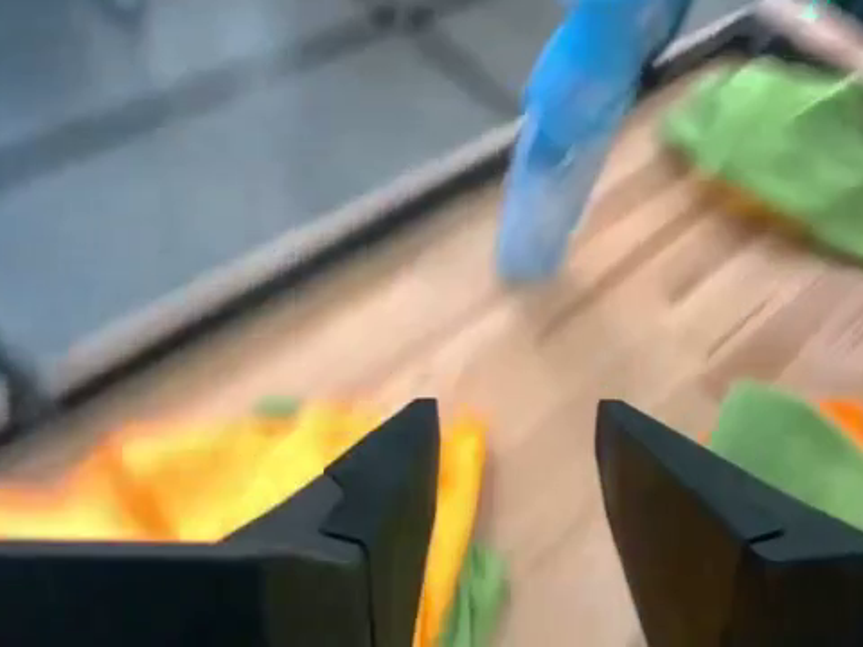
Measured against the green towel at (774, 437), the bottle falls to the left in the image.
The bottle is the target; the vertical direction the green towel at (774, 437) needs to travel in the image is up.
